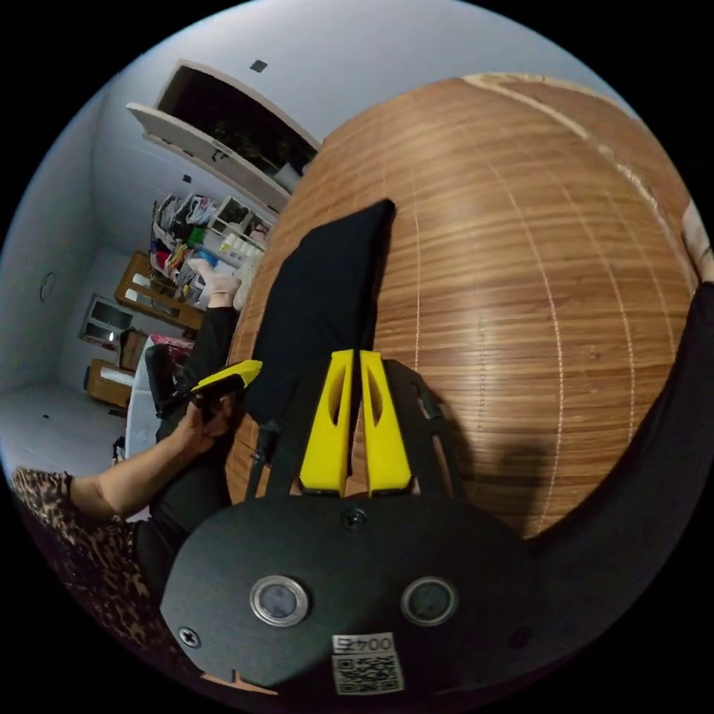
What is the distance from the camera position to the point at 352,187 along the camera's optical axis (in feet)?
1.283

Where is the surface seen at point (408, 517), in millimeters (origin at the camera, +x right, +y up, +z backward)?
(13, -41, -45)

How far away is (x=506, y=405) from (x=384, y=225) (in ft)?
0.955

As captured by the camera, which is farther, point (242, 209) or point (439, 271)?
point (242, 209)

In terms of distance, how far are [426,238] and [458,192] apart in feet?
0.333

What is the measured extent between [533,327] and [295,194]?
86.3 centimetres

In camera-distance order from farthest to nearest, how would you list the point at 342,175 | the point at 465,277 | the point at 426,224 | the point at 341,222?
1. the point at 342,175
2. the point at 341,222
3. the point at 426,224
4. the point at 465,277

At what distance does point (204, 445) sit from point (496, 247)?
55.9 cm

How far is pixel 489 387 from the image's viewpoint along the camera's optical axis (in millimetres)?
163

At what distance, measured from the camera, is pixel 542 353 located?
139 millimetres

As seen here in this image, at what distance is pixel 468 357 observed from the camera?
180mm

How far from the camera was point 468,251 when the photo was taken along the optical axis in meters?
0.200

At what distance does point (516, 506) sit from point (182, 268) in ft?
10.077

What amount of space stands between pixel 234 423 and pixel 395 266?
44.2 centimetres

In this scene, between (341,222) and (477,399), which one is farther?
(341,222)

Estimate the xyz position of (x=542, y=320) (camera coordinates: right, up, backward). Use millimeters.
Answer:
(164, 37, -142)

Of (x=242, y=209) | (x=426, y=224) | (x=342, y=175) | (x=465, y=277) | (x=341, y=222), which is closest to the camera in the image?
(x=465, y=277)

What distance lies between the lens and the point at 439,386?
19.0 cm

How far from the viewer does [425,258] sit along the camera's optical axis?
9.19 inches

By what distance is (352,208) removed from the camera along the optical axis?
0.360m

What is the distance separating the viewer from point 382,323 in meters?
0.247

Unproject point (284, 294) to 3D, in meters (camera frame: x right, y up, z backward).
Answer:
(-0.136, 0.121, -0.348)

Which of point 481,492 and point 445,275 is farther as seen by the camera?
point 445,275
